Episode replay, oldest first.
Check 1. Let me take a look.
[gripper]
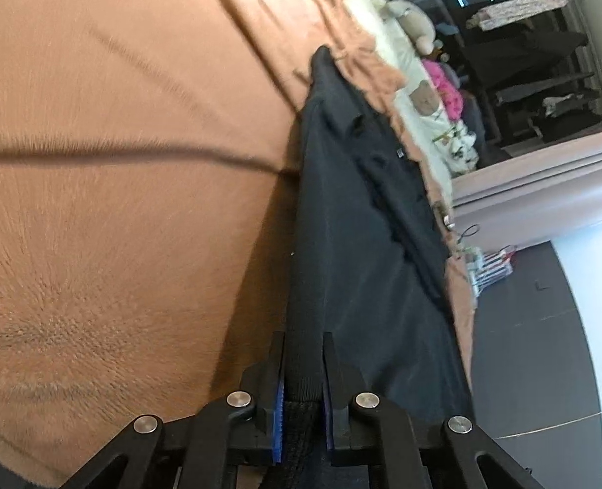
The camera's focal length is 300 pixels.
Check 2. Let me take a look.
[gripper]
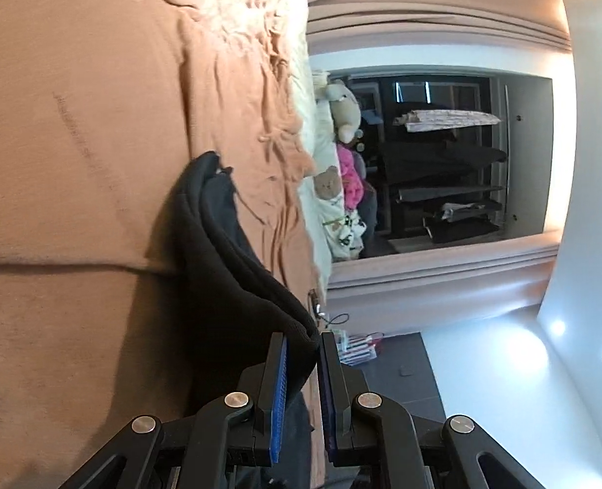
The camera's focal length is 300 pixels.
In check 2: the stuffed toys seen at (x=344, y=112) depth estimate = 156.8cm
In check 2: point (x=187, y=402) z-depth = 20.6cm
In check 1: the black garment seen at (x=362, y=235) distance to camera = 32.3cm
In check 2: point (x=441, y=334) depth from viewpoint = 214.0cm
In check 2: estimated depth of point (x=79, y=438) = 9.9cm
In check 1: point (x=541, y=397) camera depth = 109.7cm
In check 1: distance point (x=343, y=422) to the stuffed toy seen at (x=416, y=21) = 177.2cm
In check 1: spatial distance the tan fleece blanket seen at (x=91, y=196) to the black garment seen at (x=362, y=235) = 26.8cm
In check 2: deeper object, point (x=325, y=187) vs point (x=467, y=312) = point (x=467, y=312)
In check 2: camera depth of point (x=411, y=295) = 192.5cm
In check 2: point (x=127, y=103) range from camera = 18.4cm
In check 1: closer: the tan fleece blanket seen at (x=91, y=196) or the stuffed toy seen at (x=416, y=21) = the tan fleece blanket
